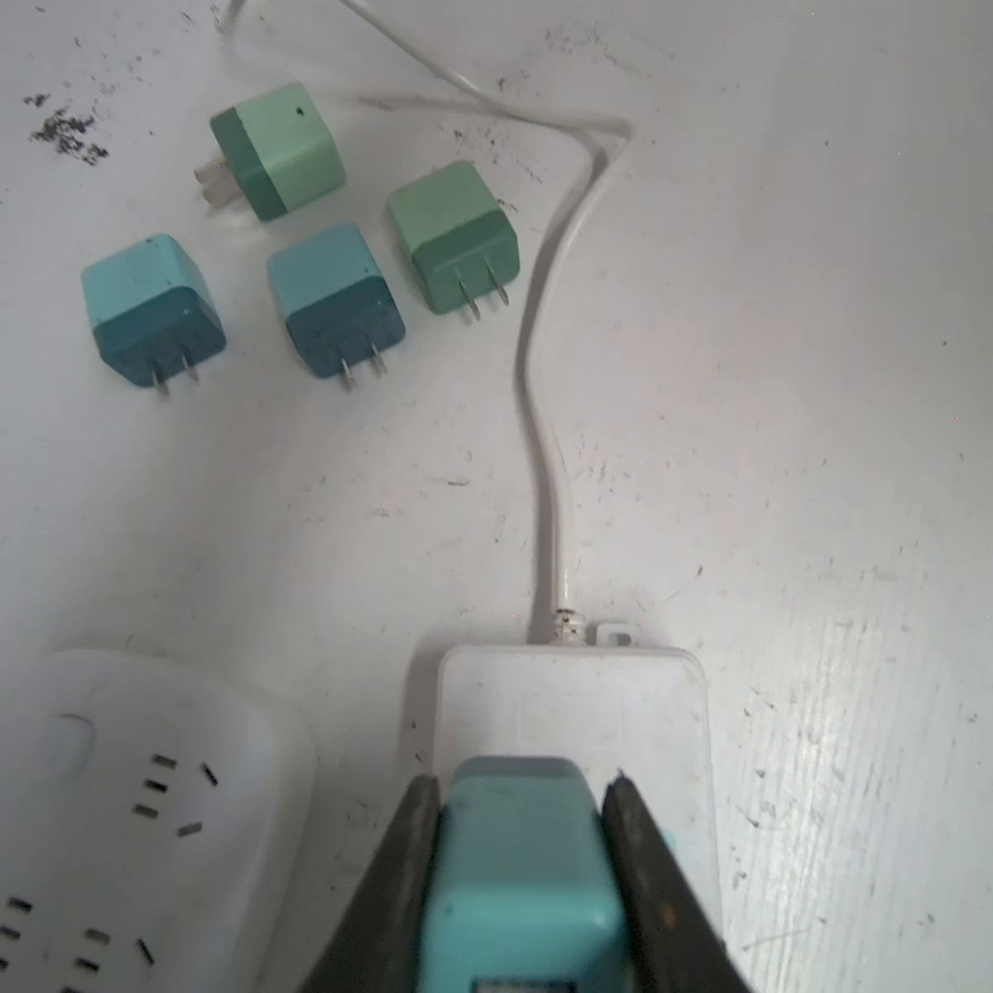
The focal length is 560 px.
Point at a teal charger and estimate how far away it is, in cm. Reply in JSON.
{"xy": [525, 922], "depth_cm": 6.3}
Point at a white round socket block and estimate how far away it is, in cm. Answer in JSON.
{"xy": [106, 870], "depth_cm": 15.5}
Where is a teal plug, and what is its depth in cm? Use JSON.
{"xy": [151, 308], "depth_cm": 21.8}
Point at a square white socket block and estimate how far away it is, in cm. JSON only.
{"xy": [608, 708], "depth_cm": 15.9}
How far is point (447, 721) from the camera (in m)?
0.161
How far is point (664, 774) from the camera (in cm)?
15.3
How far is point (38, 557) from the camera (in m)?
0.217
